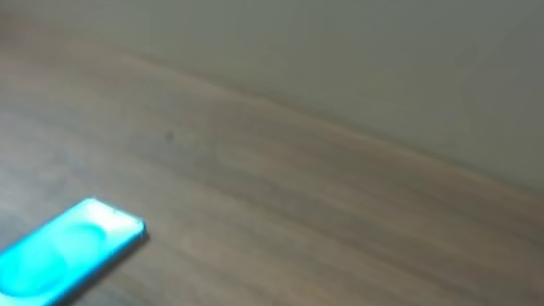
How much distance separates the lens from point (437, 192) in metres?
0.55

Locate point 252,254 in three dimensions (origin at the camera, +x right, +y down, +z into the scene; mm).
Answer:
(-16, 86, 417)

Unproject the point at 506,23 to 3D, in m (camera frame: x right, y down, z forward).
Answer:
(0.248, -0.136, 0.533)

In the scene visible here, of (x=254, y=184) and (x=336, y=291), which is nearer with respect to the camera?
(x=336, y=291)

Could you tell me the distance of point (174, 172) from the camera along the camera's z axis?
51.0 centimetres

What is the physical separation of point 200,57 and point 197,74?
27mm

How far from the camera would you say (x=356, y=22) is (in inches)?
23.73

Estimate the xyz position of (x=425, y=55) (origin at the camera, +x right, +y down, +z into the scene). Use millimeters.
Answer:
(178, -112, 583)

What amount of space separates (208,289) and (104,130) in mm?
268

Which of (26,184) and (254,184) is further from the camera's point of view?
(254,184)

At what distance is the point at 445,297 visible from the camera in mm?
408

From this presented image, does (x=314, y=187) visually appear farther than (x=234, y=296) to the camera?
Yes

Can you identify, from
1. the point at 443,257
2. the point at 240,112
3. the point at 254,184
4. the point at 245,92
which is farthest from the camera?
the point at 245,92

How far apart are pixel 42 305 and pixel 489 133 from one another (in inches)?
19.71

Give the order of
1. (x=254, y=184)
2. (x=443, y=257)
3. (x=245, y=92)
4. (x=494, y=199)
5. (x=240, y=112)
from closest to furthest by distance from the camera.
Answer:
(x=443, y=257), (x=254, y=184), (x=494, y=199), (x=240, y=112), (x=245, y=92)

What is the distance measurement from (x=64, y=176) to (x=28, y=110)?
15.1 cm

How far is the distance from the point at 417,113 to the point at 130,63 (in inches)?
16.61

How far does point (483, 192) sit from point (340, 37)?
24.8cm

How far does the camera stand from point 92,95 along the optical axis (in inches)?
24.96

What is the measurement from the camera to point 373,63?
0.61 meters

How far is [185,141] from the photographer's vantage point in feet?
1.86

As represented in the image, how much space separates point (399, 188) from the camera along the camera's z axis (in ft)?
1.79

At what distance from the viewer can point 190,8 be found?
0.70 metres
